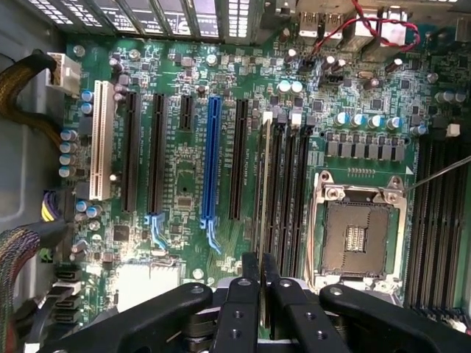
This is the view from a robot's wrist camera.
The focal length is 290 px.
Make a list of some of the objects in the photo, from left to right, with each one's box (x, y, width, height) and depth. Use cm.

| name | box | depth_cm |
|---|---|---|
| blue cylindrical capacitor | [59, 166, 17, 12] | 21.0 |
| blue cylindrical capacitor | [60, 129, 18, 12] | 20.9 |
| blue cylindrical capacitor | [60, 142, 17, 12] | 20.9 |
| green computer motherboard | [67, 36, 402, 288] | 20.7 |
| blue cylindrical capacitor | [76, 200, 14, 13] | 21.3 |
| blue cylindrical capacitor | [80, 102, 13, 13] | 20.9 |
| blue cylindrical capacitor | [81, 90, 12, 12] | 20.9 |
| blue cylindrical capacitor | [85, 205, 17, 13] | 21.3 |
| white PCI slot | [89, 81, 26, 119] | 20.4 |
| black expansion slot | [121, 92, 20, 121] | 21.1 |
| black RAM slot | [147, 93, 21, 122] | 21.0 |
| black RAM slot | [179, 95, 15, 37] | 21.1 |
| blue expansion slot | [200, 96, 22, 158] | 21.6 |
| black RAM slot | [229, 99, 20, 121] | 21.8 |
| black expansion slot | [263, 122, 22, 132] | 21.0 |
| black expansion slot | [277, 129, 21, 148] | 22.4 |
| black expansion slot | [288, 125, 25, 152] | 20.8 |
| black expansion slot | [405, 137, 65, 173] | 22.6 |

